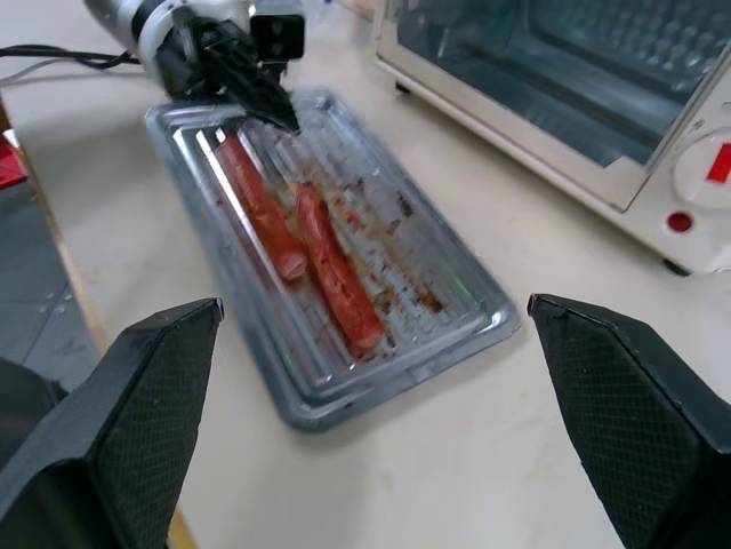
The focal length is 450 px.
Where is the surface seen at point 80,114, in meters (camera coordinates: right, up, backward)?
(-0.232, 0.132, -0.370)

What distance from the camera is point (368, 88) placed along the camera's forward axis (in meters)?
0.464

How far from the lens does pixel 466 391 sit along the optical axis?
0.766 ft

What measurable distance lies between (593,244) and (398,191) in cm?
15.0

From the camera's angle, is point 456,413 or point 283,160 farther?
point 283,160

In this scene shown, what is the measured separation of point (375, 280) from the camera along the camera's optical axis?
275 mm

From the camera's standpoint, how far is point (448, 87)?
38.1cm

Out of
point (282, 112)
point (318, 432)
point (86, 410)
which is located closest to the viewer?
point (86, 410)

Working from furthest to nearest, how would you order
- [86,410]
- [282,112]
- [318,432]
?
[282,112] > [318,432] > [86,410]

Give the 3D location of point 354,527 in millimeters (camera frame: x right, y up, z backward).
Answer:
(-2, -107, -189)

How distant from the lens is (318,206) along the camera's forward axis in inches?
11.74

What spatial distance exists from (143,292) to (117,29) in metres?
0.208

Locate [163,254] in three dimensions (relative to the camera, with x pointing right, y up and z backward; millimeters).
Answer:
(-123, 12, -283)

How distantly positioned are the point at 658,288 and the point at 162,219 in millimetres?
341

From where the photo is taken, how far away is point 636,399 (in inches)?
2.63

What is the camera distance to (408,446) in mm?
213

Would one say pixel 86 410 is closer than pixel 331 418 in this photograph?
Yes

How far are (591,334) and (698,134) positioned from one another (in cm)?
26.4

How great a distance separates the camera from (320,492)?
0.647 feet

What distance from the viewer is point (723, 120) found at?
9.99 inches

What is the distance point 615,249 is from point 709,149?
91mm

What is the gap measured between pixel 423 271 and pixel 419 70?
20.8cm
